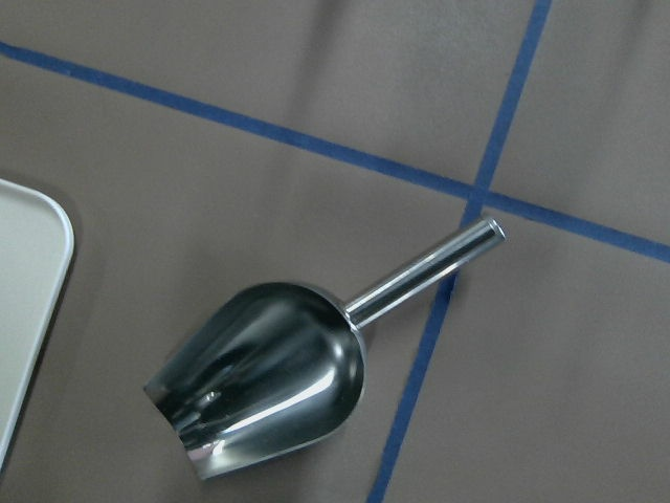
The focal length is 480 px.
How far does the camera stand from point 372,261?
1.025ft

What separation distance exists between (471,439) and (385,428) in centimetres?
5.5

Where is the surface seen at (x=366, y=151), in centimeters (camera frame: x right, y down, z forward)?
(2.0, -6.4, 31.4)

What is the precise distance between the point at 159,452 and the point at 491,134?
299 mm

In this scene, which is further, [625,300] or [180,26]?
[180,26]

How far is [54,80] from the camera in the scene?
32.9cm

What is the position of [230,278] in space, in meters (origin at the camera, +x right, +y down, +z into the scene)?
(-0.069, 0.019, 0.319)

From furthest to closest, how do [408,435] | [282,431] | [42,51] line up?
[42,51] > [408,435] > [282,431]

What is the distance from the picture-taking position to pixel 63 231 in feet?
1.06

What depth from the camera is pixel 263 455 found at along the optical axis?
11.34 inches

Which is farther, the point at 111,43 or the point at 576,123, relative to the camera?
the point at 111,43

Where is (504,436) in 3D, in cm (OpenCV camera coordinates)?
(10.6, 11.8, 30.6)

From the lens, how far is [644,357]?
0.987 ft

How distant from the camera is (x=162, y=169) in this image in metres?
0.32

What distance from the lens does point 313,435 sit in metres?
0.28

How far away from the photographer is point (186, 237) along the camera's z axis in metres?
0.32

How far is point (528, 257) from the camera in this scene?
306mm

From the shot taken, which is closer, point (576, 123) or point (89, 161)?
point (576, 123)

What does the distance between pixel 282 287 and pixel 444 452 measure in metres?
0.15

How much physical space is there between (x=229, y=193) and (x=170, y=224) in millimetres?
45

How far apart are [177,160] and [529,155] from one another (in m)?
0.23

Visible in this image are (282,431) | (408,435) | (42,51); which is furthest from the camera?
(42,51)

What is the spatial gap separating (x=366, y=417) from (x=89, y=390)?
186mm
